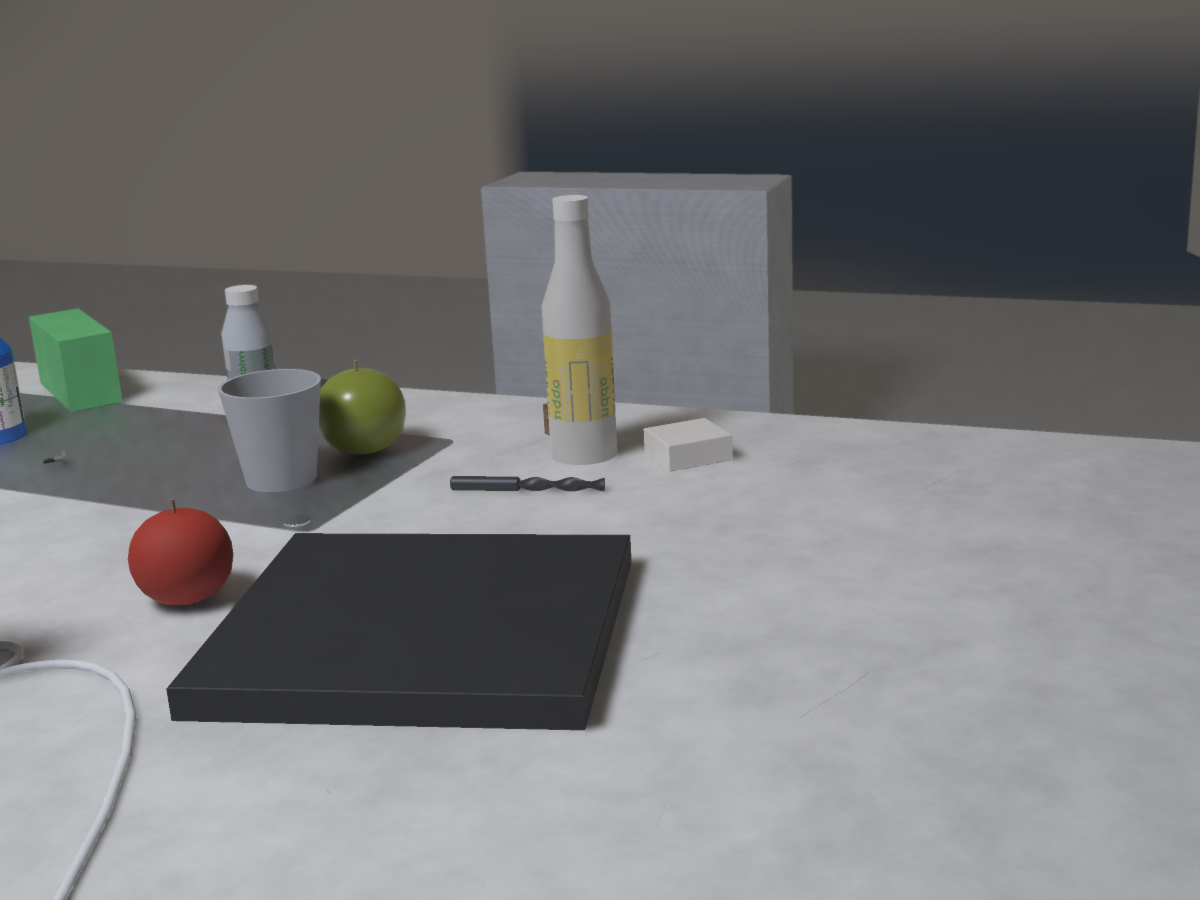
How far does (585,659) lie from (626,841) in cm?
16.5

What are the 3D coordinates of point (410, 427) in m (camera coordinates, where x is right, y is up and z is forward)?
(-0.183, 0.022, 1.472)

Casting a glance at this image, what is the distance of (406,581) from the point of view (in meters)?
1.067

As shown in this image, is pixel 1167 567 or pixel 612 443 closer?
pixel 1167 567

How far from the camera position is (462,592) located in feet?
3.426

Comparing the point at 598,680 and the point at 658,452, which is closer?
the point at 598,680

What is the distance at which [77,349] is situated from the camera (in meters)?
1.558

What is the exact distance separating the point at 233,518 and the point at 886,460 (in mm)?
556

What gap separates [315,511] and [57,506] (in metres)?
0.235

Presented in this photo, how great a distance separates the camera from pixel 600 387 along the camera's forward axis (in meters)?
1.329

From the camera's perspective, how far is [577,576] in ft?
3.479

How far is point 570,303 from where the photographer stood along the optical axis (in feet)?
4.269

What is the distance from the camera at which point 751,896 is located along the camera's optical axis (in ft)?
2.446

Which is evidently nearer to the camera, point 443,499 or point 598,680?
point 598,680

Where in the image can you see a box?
[688, 444]

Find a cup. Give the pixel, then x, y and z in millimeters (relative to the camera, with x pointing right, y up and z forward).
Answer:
(274, 426), at (-275, 20, 1288)

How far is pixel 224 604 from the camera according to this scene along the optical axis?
1103mm

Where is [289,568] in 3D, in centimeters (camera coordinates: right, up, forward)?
(-22.4, -8.5, 109.9)

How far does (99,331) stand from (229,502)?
380 millimetres
